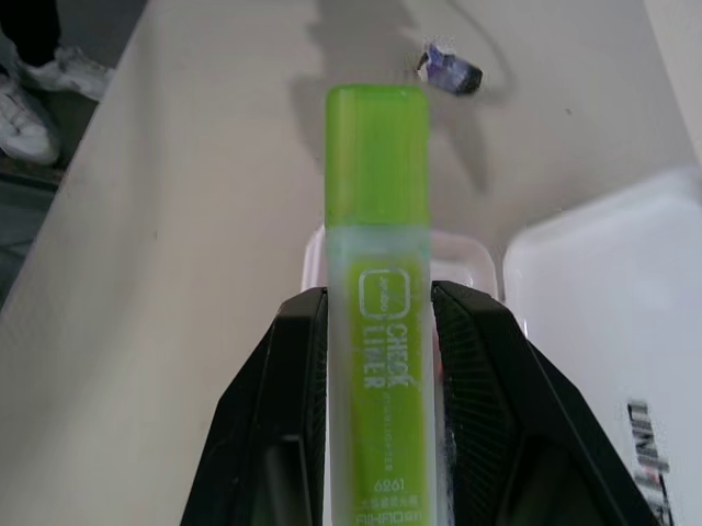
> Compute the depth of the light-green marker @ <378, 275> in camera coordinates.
around 3.7 inches
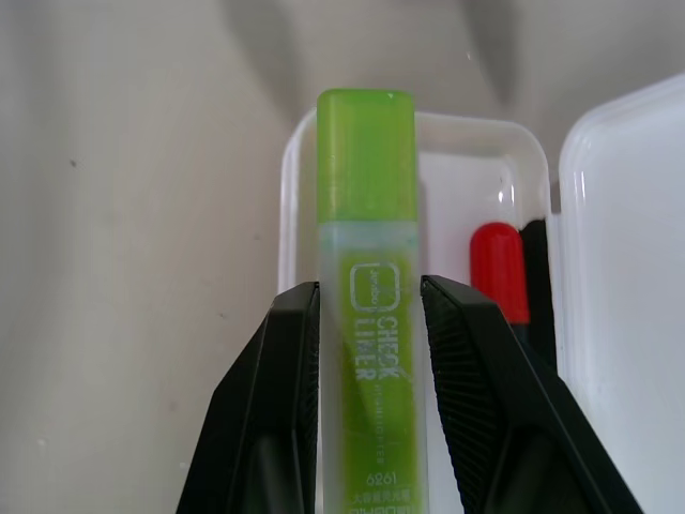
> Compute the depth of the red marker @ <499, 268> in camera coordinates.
around 5.4 inches
